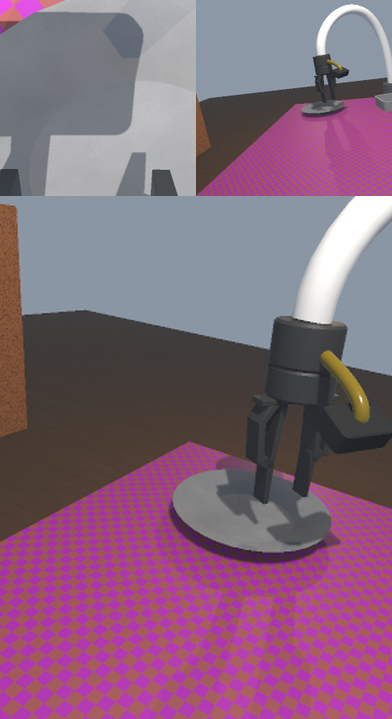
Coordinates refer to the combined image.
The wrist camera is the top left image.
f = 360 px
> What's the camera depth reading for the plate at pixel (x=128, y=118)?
16.6cm
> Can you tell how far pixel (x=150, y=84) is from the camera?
15.9cm
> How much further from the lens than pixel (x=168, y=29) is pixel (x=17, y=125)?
2.7cm
